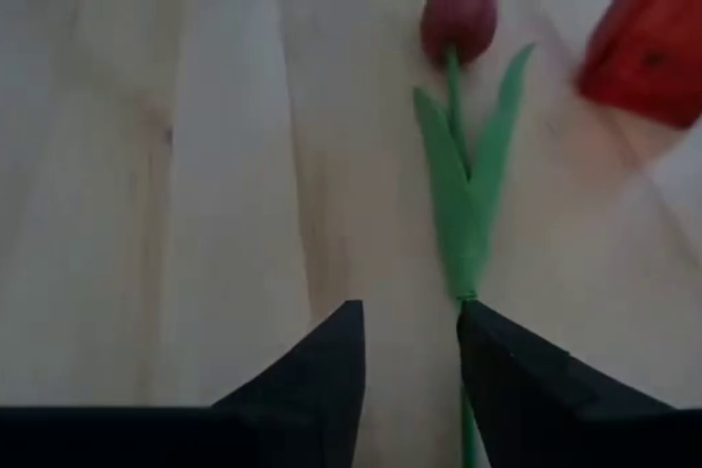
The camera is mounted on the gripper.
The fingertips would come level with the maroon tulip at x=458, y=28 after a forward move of 4.2 inches.
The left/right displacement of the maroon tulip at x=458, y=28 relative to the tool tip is 1.0 inches to the right.
